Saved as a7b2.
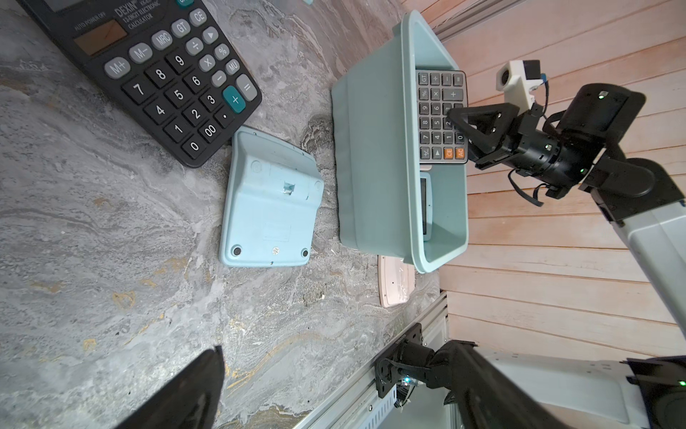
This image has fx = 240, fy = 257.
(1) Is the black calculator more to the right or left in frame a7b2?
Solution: Left.
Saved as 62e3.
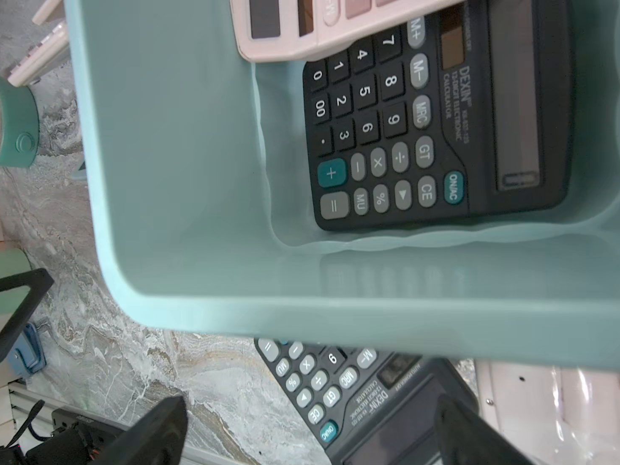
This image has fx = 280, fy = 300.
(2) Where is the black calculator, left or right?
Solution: Right.
